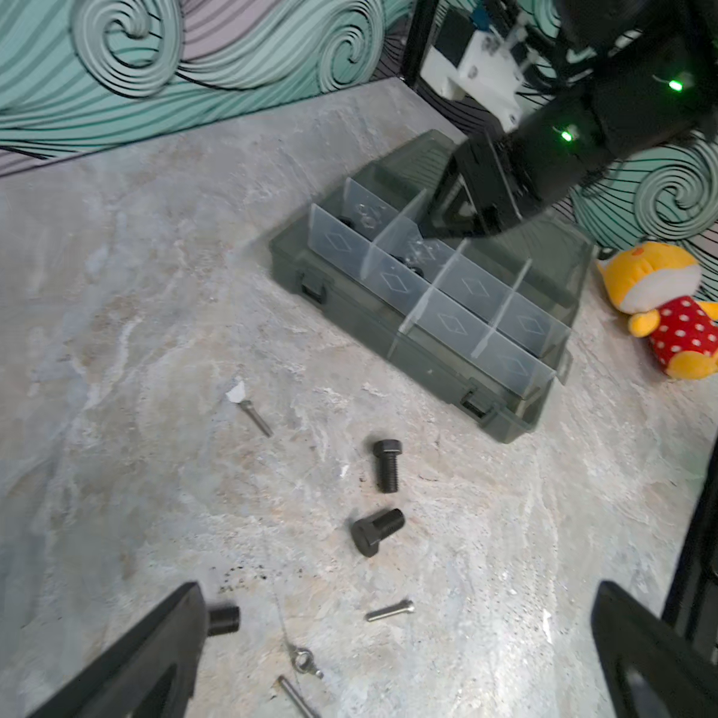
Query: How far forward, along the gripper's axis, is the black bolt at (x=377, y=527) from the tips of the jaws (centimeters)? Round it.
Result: 16
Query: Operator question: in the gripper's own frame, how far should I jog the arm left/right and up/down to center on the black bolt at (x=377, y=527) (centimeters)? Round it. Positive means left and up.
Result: [2, -16]
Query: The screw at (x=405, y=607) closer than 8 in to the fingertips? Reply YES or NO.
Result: NO
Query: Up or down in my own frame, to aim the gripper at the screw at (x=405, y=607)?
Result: down
